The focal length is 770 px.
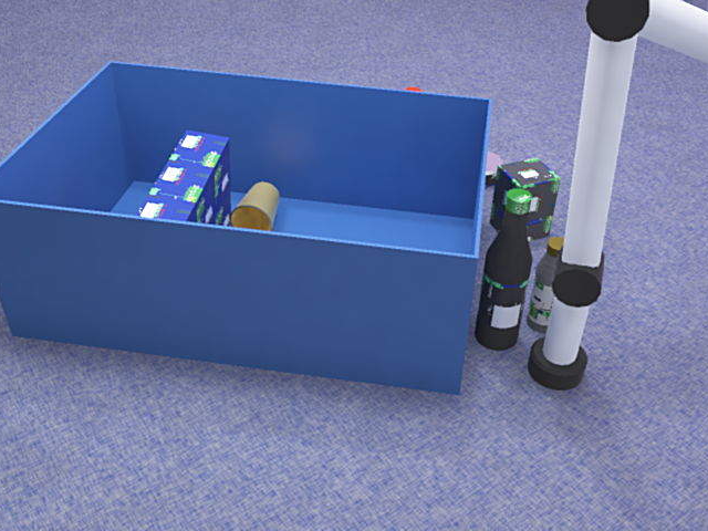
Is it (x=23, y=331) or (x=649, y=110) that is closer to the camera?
(x=23, y=331)

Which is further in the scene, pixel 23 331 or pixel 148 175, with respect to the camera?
pixel 148 175

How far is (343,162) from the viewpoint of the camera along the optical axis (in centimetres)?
125.8

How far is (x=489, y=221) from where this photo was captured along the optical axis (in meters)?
1.273

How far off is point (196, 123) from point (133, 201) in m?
0.173

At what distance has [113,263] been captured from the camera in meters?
0.941

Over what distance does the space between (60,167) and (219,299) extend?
0.353m

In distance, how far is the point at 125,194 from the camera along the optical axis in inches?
52.21

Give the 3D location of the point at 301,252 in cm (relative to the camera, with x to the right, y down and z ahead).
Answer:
(-5.9, -1.4, 87.8)

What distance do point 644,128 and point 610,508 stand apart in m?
0.946

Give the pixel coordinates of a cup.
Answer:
(260, 200)

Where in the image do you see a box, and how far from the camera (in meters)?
[533, 183], 1.166 meters

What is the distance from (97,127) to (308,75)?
62.4cm

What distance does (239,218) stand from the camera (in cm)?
123.1

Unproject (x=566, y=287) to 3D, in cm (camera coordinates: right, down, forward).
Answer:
(24.7, 2.5, 88.4)

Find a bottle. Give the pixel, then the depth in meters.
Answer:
(506,277), 0.960 meters

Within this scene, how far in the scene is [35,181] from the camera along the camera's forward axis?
3.470 feet

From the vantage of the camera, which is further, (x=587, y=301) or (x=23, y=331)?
(x=23, y=331)

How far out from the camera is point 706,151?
58.24 inches

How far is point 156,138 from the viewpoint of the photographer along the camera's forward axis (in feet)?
4.256
